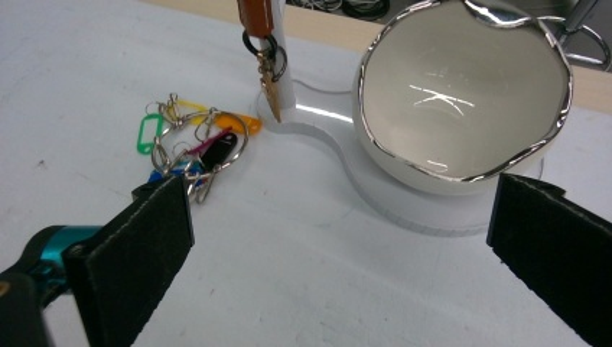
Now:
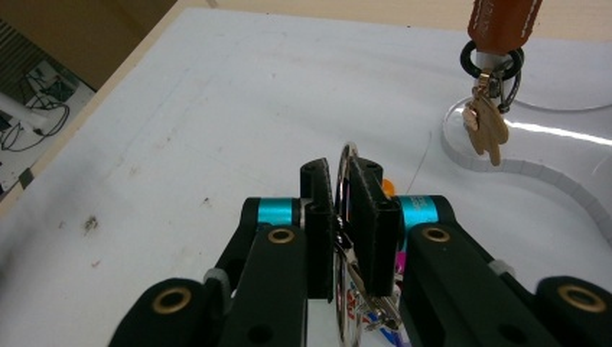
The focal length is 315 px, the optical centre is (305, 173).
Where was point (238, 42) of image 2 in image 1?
[89, 19]
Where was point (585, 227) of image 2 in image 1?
[336, 166]
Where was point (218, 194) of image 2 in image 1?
[56, 156]
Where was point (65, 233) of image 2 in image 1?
out of view
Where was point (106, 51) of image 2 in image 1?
out of view
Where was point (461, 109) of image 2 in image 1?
hidden
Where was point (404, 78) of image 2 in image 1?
[236, 65]
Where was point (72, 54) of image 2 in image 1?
out of view
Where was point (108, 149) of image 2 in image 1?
out of view
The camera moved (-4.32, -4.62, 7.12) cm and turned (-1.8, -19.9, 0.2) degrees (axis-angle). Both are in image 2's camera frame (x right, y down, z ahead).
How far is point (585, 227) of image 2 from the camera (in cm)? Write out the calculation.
Match in image 1: (336, 166)
Lens distortion: small
With the camera's turn undone = (336, 166) rotated by (1.8, 19.9, -0.2) degrees = (455, 154)
Shift in x = 455 - 585 = -130 px
Pixels from centre = 455 - 305 = 150 px
Depth = (focal length * move right - pixels from centre * move ahead) / shift = (315 * (-4.32) - 150 * 7.12) / (-130) = (-1360.8 - 1068) / (-130) = -2428.8 / (-130) = 18.7 cm
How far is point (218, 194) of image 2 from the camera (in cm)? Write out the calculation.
Match in image 1: (56, 156)
Lens distortion: small
With the camera's turn undone = (56, 156) rotated by (1.8, 19.9, -0.2) degrees = (200, 150)
Shift in y = 150 - 194 = -44 px
Pixels from centre = 150 - 173 = -23 px
Depth = (focal length * move down - pixels from centre * move ahead) / shift = (315 * (-4.62) - (-23) * 7.12) / (-44) = (-1455.3 - (-163.76)) / (-44) = -1291.54 / (-44) = 29.4 cm
